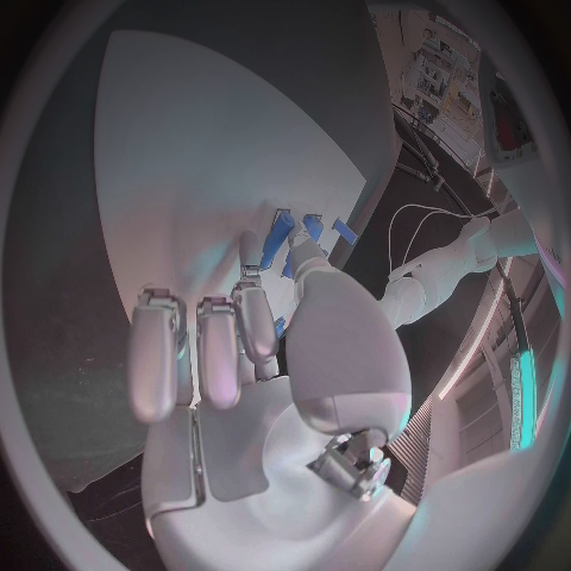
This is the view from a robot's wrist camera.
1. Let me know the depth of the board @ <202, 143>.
65 mm
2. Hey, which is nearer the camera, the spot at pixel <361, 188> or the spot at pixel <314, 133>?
the spot at pixel <314, 133>
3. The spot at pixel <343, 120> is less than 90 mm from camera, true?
no
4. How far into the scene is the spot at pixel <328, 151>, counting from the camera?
146 mm
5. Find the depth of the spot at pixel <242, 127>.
75 mm
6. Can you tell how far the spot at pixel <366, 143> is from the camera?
201 mm
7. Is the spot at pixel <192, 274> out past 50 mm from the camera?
yes
